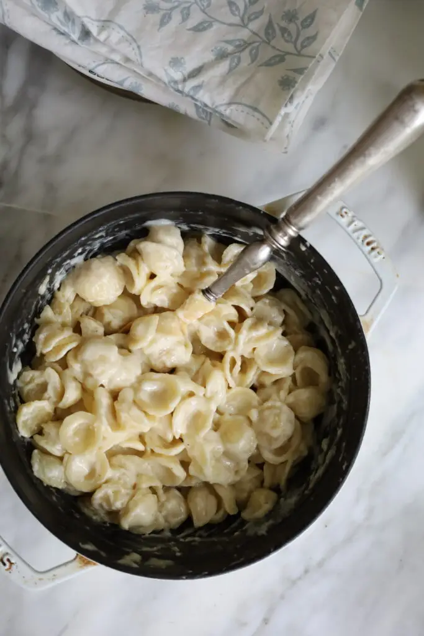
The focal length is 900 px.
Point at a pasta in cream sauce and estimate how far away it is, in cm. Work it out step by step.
Pixel: (171, 387)
Endpoints: (22, 397), (326, 374)
Span in pixels = sqrt((326 - 22)^2 + (397 - 374)^2) = 305 px
True span: about 18.4 cm
Distance = focal length * true span / span in pixels = 900 * 18.4 / 305 = 54.3 cm
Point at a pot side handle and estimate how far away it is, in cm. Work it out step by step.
Pixel: (365, 248)
Endpoints: (301, 192), (392, 297)
Span in pixels = sqrt((392 - 301)^2 + (297 - 192)^2) = 139 px
True span: about 9.0 cm
Distance = focal length * true span / span in pixels = 900 * 9.0 / 139 = 58.3 cm
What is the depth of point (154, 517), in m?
0.53
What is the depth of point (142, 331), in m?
0.53
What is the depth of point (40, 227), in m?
0.59
